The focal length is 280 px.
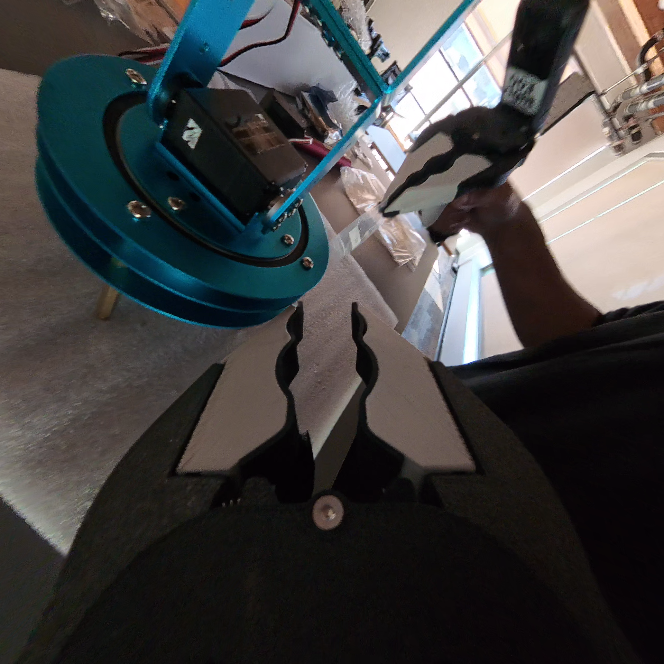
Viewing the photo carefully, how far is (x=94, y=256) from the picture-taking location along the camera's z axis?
9.9cm

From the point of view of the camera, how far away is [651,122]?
13.090 ft

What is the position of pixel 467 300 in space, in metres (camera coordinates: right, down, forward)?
(1.815, -0.418, 3.725)

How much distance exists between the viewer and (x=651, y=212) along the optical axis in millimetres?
2685

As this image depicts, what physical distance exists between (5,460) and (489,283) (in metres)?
4.559

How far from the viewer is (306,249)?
0.146 m

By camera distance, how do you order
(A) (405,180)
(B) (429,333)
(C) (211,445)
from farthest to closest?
1. (B) (429,333)
2. (A) (405,180)
3. (C) (211,445)

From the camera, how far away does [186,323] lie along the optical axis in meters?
0.160

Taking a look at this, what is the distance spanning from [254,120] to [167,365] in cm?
12.0

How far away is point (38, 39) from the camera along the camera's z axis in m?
0.176

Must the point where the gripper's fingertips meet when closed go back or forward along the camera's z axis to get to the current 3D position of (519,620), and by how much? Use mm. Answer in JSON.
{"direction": "back", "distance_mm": 113}

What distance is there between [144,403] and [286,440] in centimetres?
9.8

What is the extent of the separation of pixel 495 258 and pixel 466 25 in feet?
21.696

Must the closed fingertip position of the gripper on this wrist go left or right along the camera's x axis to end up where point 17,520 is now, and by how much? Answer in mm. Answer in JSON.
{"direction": "left", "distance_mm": 107}

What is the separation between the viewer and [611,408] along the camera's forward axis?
0.194m

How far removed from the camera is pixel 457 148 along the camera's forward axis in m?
0.269

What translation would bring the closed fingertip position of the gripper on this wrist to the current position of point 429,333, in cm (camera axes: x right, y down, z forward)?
(111.6, 3.2, 302.9)

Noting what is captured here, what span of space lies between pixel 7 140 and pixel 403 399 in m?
0.222

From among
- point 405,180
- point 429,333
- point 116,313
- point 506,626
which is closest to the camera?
point 506,626

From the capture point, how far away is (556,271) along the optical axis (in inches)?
13.11

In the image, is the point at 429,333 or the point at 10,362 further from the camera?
the point at 429,333

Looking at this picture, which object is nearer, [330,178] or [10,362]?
[10,362]

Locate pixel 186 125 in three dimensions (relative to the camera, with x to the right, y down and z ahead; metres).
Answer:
(-0.051, -0.072, 0.098)

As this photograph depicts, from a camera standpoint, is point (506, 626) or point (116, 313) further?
point (116, 313)

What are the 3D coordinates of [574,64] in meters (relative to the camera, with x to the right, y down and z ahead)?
(3.516, -3.872, 4.037)

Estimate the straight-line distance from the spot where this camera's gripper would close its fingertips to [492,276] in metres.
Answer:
4.599

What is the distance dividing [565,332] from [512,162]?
0.210m
